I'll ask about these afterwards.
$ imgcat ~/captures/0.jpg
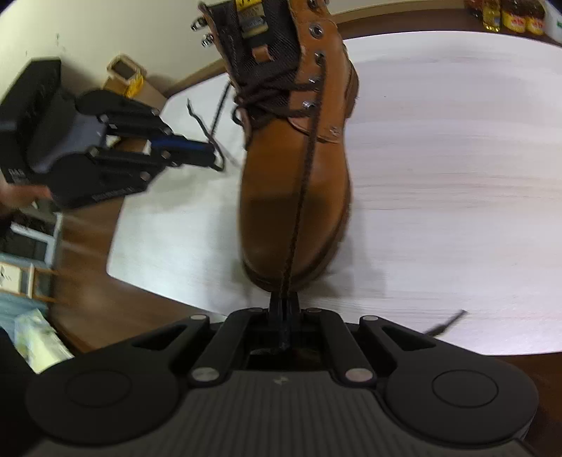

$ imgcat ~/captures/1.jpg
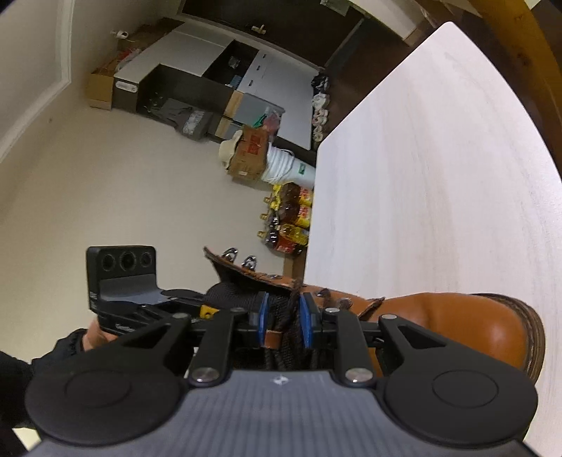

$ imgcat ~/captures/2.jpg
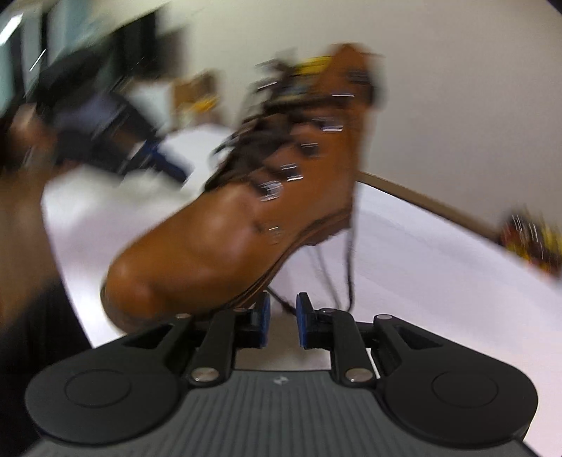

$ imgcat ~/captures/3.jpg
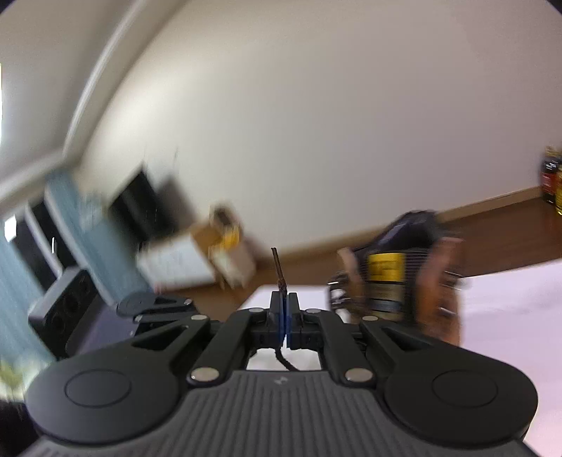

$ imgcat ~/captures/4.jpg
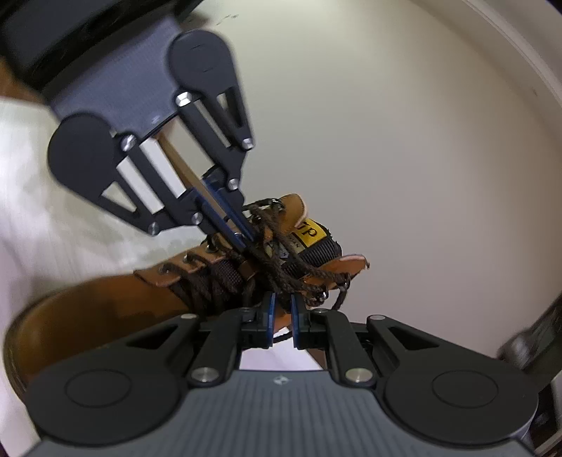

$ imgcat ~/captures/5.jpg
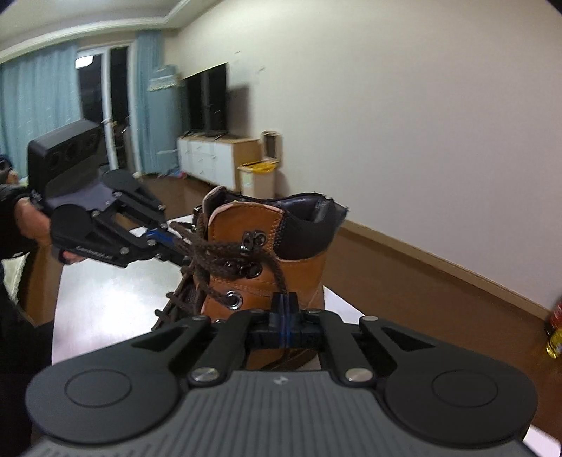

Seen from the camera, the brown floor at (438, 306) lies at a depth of 133.5 cm.
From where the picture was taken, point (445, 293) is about 143.1 cm away.
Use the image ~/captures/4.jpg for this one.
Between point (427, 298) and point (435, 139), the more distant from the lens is point (427, 298).
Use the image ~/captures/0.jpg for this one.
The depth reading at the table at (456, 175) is 14.9 cm.
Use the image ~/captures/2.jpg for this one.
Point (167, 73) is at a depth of 214.8 cm.
